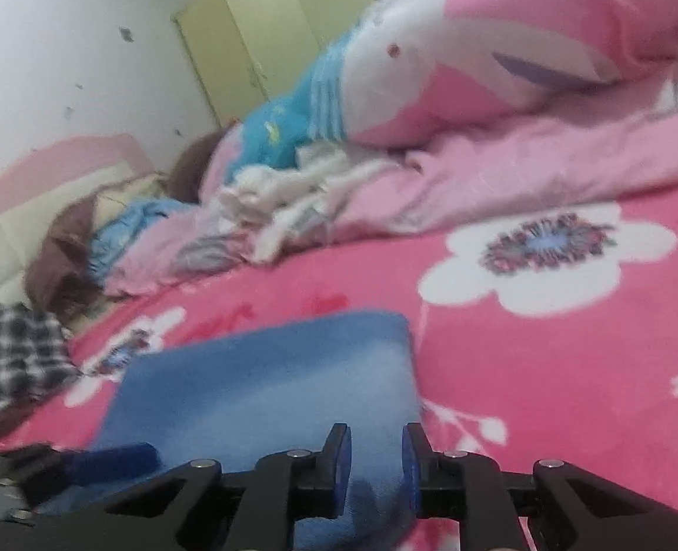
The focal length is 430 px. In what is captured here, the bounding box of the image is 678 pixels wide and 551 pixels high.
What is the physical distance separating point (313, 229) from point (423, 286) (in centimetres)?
28.8

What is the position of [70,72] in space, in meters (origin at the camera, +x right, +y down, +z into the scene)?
(-1.122, -0.874, 1.436)

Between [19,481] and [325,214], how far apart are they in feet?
1.788

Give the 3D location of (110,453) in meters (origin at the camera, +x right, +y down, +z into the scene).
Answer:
(-0.127, 0.092, 0.202)

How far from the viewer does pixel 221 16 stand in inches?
79.16

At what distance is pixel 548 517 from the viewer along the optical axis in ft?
0.223

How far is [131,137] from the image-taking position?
1.629 meters

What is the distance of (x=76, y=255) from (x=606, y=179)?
115.5 cm

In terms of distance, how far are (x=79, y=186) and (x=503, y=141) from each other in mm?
1362

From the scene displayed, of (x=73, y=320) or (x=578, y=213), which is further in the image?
(x=73, y=320)

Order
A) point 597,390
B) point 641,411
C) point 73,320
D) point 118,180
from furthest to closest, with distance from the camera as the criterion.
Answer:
point 118,180
point 73,320
point 597,390
point 641,411

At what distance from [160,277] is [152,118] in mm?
1312

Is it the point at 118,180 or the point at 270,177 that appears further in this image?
the point at 118,180

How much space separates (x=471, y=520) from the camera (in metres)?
0.063

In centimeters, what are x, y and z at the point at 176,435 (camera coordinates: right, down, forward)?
(-10.3, 9.5, 24.5)

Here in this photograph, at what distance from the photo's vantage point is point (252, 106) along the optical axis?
2.195m

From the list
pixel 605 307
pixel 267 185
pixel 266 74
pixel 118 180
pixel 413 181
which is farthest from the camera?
pixel 266 74

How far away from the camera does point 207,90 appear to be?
225.6cm

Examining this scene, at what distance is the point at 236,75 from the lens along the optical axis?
7.045 feet

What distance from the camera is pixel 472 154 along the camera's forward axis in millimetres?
576

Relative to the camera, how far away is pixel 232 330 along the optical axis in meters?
0.513

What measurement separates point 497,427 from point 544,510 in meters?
0.138
